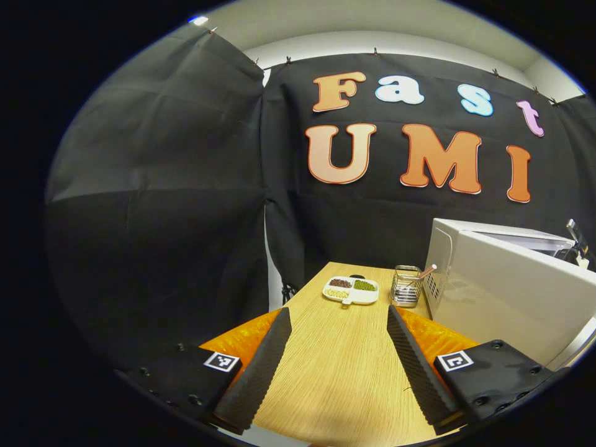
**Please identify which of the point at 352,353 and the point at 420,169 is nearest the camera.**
the point at 352,353

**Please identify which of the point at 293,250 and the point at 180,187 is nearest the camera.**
the point at 180,187

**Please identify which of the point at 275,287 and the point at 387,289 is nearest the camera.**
the point at 387,289

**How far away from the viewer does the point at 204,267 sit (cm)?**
67.0 cm

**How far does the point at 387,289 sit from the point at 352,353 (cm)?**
32.9 cm

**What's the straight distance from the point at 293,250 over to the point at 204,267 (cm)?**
50.3 cm

